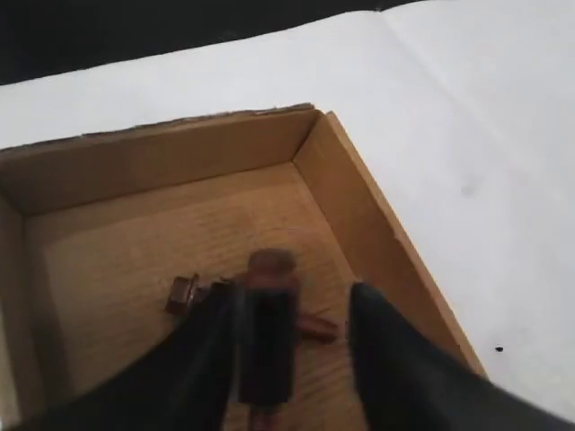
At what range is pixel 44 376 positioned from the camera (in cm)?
16.8

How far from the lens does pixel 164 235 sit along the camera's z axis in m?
0.211

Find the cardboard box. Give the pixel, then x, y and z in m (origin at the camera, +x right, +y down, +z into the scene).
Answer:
(376,229), at (0.040, 0.015, 0.198)

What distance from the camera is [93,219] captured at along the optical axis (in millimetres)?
205

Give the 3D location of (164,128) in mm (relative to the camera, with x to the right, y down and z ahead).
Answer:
(-55, -30, 198)

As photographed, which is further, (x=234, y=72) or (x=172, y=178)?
(x=234, y=72)

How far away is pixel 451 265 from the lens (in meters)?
0.250

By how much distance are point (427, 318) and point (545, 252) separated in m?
0.137

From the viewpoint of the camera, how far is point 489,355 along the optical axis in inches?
8.92

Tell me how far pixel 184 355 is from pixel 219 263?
0.131 m

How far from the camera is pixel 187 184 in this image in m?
0.228

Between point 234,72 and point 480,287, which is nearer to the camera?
point 480,287

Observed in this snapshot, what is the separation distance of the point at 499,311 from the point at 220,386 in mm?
196

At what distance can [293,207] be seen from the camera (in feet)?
0.781

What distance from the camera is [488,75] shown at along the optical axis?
1.171 ft

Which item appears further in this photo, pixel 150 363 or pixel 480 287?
pixel 480 287

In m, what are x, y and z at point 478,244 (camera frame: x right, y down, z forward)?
(0.112, 0.029, 0.263)

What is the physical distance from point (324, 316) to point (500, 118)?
219mm
